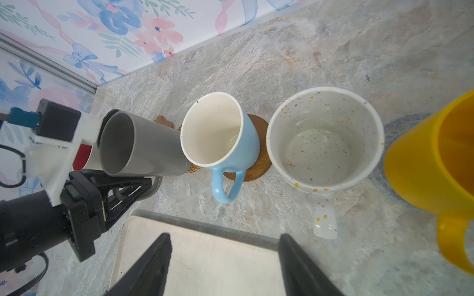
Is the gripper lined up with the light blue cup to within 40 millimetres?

Yep.

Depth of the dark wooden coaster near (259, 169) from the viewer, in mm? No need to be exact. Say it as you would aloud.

Two hundred fifty-five millimetres.

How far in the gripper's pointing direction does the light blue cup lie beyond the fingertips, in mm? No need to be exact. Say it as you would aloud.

One hundred seventy-six millimetres.

